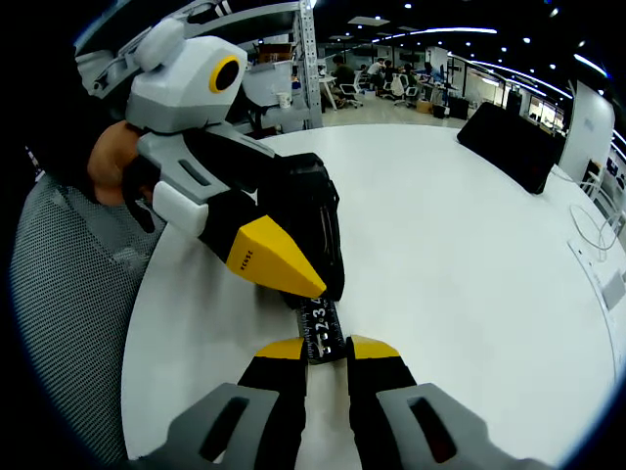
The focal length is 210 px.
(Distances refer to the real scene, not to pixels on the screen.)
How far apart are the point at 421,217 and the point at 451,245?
4.4 centimetres

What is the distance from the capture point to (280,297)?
149mm

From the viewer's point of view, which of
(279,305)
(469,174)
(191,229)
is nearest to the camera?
(191,229)

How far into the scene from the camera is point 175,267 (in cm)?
17.8

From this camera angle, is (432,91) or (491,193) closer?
(491,193)

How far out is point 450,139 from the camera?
0.367 metres

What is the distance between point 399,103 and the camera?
380.5cm

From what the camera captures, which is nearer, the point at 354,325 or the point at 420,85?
the point at 354,325

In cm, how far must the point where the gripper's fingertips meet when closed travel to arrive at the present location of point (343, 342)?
1.6

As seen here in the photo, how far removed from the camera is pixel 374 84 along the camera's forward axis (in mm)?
3897

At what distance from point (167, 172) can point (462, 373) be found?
20.9cm

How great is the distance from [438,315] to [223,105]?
22.6 cm

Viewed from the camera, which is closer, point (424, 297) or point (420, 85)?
point (424, 297)

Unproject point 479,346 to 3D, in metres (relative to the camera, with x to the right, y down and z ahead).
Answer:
(0.113, 0.075, 0.101)

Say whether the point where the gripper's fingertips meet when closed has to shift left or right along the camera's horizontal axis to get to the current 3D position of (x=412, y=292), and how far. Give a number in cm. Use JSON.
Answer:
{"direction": "right", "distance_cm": 6.4}

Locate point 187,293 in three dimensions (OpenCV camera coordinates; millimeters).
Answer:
(-120, 47, 155)

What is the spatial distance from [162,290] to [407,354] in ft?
0.716

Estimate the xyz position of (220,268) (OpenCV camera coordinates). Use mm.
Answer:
(-91, 25, 172)

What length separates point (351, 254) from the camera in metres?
0.172

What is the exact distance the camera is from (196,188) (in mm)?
85

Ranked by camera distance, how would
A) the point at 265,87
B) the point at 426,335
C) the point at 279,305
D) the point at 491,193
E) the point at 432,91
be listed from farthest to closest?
1. the point at 432,91
2. the point at 265,87
3. the point at 491,193
4. the point at 279,305
5. the point at 426,335

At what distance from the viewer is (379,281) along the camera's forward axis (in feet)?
0.495

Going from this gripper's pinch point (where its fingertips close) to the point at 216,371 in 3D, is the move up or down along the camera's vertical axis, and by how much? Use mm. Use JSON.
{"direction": "down", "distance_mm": 28}

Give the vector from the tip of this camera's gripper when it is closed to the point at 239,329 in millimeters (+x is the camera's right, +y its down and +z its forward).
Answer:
(-63, 2, 6)

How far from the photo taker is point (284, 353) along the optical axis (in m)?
0.084

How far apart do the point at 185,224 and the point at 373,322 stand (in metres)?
0.127

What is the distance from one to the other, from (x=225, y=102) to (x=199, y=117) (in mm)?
28
